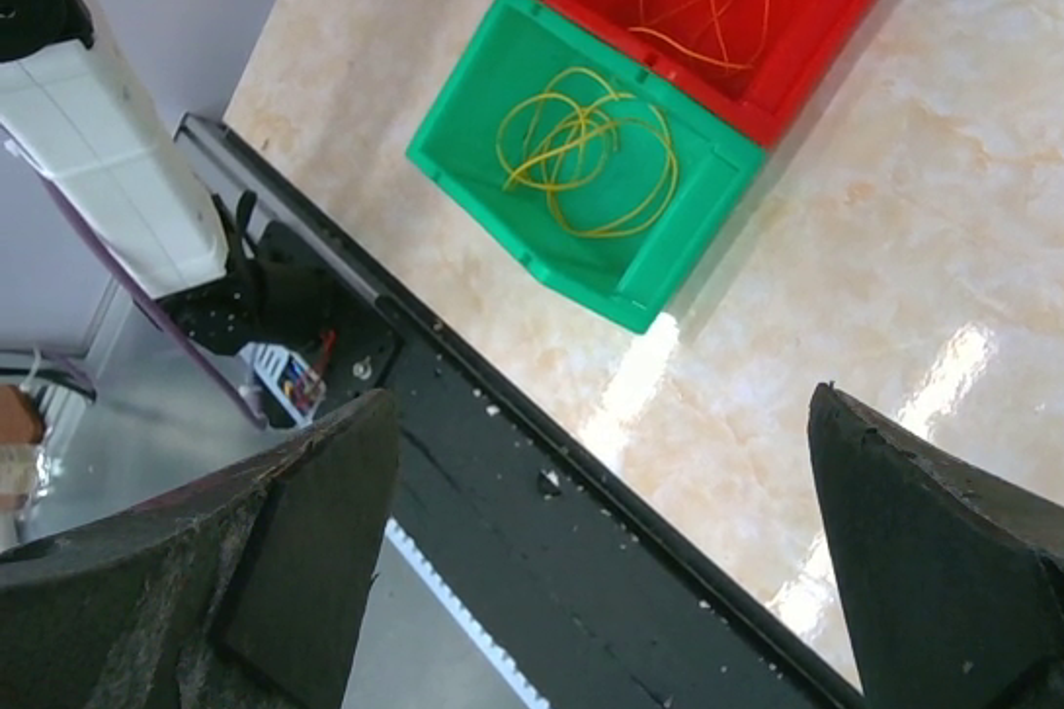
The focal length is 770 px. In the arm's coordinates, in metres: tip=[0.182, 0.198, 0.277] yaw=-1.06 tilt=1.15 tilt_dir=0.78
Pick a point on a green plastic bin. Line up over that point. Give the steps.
Green plastic bin: at (453, 131)
Where the gripper would land: (891, 437)
Gap right in the image ≈ -0.233 m
Gap up in the image ≈ 0.185 m
Image right, in the arm's axes = (cos(yaw), sin(yaw)) = (cos(-1.06), sin(-1.06)) = (0.489, -0.872)
Image up, in the arm's axes = (-sin(yaw), cos(yaw)) = (0.872, 0.489)
Move = gap right · image right + gap up · image up = -0.233 · (0.489, -0.872) + 0.185 · (0.872, 0.489) = (0.047, 0.294) m
Goal = tip + move = (0.182, 0.198) + (0.047, 0.294) = (0.229, 0.492) m
Length of the move = √(0.047² + 0.294²) = 0.298 m
Lined up to begin with (within 0.02 m)? 0.298 ≥ 0.02, so no
